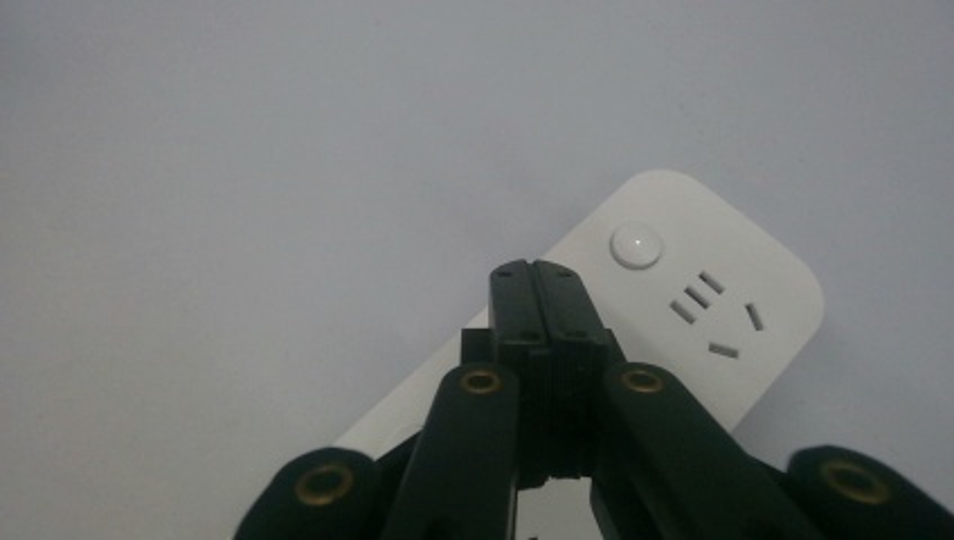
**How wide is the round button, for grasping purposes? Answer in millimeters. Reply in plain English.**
The true width of the round button is 15 mm.

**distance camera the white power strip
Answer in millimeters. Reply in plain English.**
In camera coordinates, the white power strip has a depth of 136 mm.

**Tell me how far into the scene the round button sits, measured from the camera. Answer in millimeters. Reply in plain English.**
The camera sees the round button at a depth of 141 mm.

